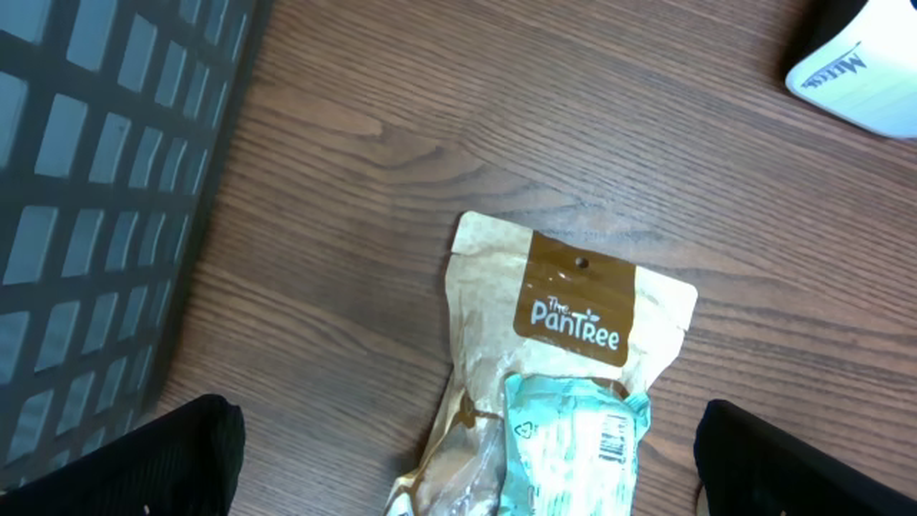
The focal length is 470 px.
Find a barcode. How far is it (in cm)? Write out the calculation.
Location: (612, 446)
Edges: (612, 461), (616, 414)
Span in pixels = sqrt((616 - 612)^2 + (461 - 414)^2) = 47 px
Real span: about 2.3 cm
Distance from the camera = focal length * real span / span in pixels = 470 * 2.3 / 47 = 23.0 cm
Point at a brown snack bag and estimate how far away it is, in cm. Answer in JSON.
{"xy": [562, 313], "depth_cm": 25.8}
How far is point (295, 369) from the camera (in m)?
0.29
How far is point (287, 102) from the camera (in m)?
0.29
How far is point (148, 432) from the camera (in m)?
0.07
